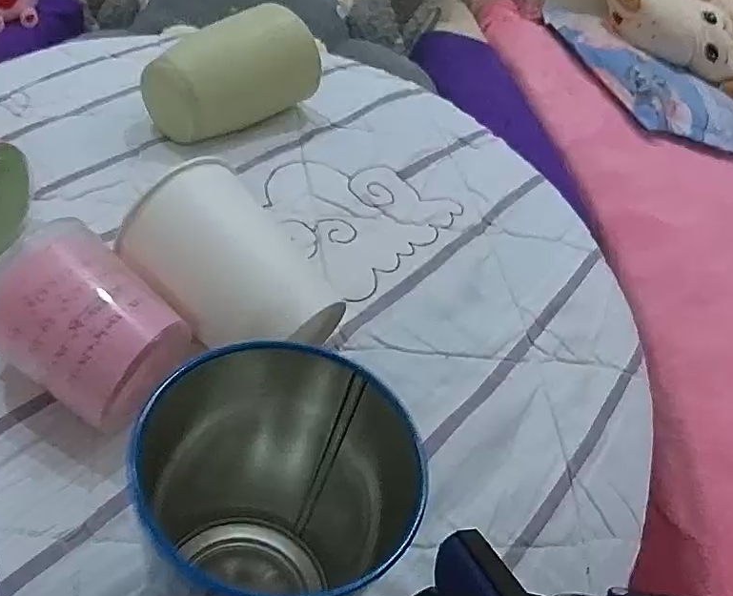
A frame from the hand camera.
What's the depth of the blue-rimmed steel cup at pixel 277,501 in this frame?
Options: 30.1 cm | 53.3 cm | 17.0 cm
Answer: 17.0 cm
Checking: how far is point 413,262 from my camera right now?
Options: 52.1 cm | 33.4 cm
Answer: 33.4 cm
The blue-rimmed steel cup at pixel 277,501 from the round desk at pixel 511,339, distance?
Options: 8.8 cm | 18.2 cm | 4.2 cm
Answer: 18.2 cm
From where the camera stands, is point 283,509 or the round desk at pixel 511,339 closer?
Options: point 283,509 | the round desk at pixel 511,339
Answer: point 283,509
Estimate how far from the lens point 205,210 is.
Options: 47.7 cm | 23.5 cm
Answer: 23.5 cm
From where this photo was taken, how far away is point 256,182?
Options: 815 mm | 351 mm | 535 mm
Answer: 351 mm
